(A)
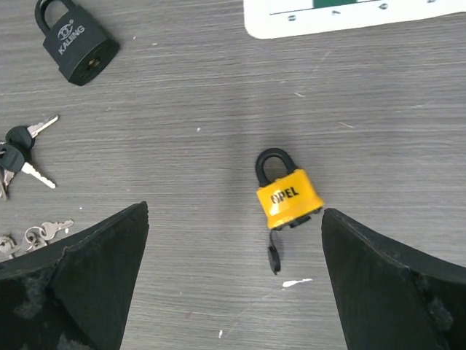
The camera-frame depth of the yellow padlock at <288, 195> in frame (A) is 10.0in.
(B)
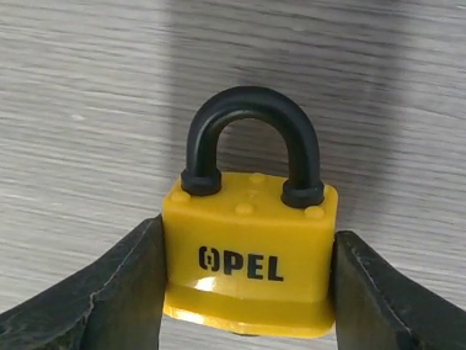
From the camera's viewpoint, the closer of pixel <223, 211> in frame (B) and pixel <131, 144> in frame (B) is pixel <223, 211> in frame (B).
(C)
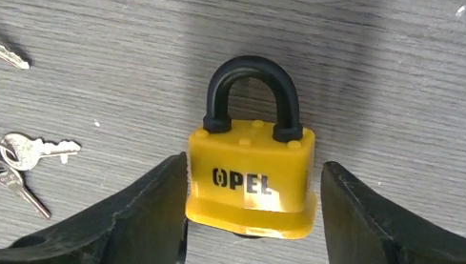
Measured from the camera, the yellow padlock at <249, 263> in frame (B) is 5.2in away.
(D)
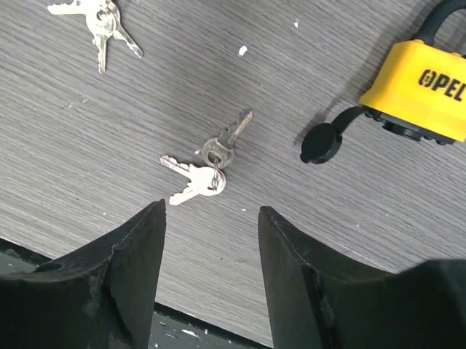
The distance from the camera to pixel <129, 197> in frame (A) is 12.2in.
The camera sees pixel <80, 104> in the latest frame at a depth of 6.9in.
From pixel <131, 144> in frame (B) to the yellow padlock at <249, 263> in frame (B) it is 2.1in.
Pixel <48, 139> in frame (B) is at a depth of 6.5in.
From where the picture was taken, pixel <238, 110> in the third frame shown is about 6.4in away.
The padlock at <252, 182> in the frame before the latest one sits 5.7in from the camera.
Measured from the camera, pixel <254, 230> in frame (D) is 8.4in away.
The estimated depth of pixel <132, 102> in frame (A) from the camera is 12.0in.
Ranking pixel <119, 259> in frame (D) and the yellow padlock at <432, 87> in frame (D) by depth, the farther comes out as the yellow padlock at <432, 87> in frame (D).
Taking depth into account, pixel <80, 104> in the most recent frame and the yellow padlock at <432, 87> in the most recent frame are 7.1in apart.
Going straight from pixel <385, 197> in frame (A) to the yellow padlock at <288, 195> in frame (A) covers 3.4in.
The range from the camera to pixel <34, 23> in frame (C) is 6.4in.
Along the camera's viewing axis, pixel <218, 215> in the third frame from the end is 5.2in out.
